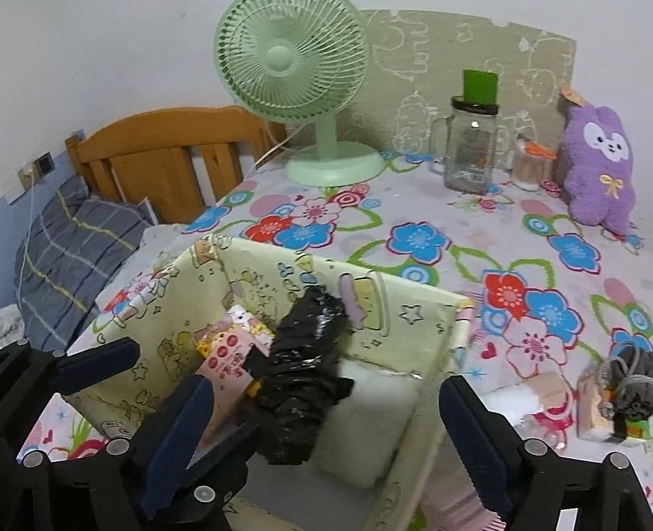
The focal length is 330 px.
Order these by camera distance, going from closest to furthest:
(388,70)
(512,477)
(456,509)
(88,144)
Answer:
(512,477) → (456,509) → (388,70) → (88,144)

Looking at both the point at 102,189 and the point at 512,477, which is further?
the point at 102,189

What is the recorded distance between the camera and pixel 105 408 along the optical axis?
0.134 m

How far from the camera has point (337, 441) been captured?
175mm

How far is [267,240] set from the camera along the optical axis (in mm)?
401

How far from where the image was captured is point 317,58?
344 mm

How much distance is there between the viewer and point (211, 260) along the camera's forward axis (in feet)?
0.778

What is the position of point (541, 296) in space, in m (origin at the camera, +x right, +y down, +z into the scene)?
(0.222, 0.028, 0.285)

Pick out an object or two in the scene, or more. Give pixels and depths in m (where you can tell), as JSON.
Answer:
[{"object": "glass jar", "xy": [469, 146]}, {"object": "black plastic-wrapped roll", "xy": [302, 374], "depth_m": 0.179}, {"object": "pink baby-print packet", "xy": [227, 369], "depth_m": 0.208}, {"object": "green desk fan", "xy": [296, 71], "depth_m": 0.357}, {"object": "purple plush", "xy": [597, 167]}, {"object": "pale yellow cartoon-print fabric bin", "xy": [440, 353]}]

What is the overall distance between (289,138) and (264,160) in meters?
0.083

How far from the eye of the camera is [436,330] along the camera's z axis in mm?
183

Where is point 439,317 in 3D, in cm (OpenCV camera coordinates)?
(6.4, 2.9, 17.6)

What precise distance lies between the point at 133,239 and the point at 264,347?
772 mm

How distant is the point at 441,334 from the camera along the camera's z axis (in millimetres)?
182

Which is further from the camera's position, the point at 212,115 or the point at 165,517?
the point at 212,115

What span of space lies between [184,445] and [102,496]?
0.115ft

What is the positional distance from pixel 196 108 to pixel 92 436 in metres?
0.711

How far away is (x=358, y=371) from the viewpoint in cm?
20.9
